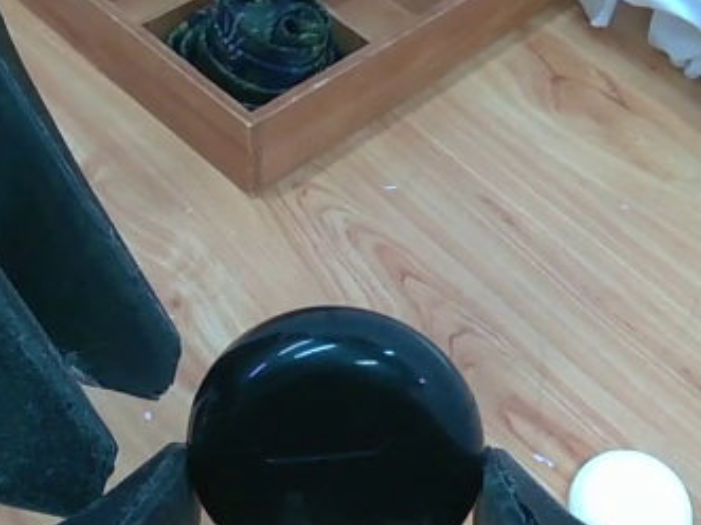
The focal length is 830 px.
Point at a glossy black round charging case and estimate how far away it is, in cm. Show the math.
Location: (333, 443)
Endpoints: (187, 445), (483, 445)
Size in the image = 483 − 187 = 296 px
Actual size ≈ 4.7 cm
Depth = focal length × actual size / size in the image = 830 × 4.7 / 296 = 13.2 cm
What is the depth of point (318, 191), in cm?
42.4
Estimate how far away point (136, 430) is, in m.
0.344
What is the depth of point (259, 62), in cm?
38.9
